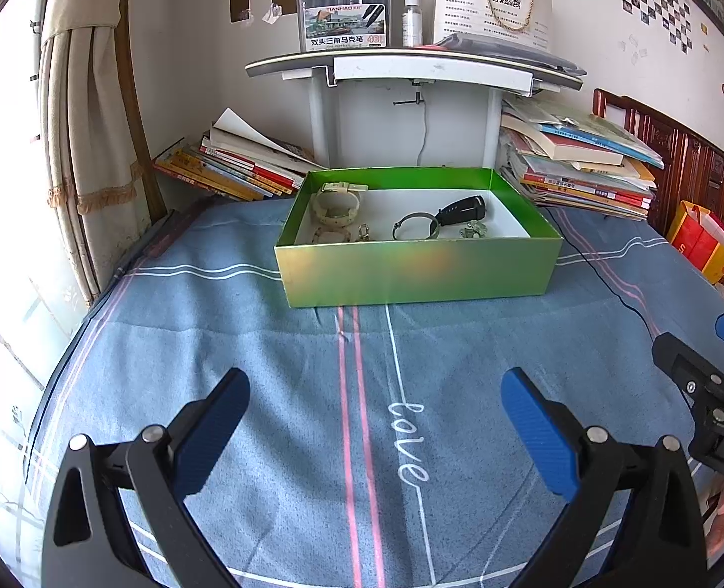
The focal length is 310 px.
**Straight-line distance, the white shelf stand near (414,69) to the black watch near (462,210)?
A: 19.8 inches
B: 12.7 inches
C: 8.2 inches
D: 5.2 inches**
C

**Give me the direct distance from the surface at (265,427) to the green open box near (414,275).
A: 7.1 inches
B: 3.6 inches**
A

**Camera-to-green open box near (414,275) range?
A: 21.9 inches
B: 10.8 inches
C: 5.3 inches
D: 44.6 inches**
B

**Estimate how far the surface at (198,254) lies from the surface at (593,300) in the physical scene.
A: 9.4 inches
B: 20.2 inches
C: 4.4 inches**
B

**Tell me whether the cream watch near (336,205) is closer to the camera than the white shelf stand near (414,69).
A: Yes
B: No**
B

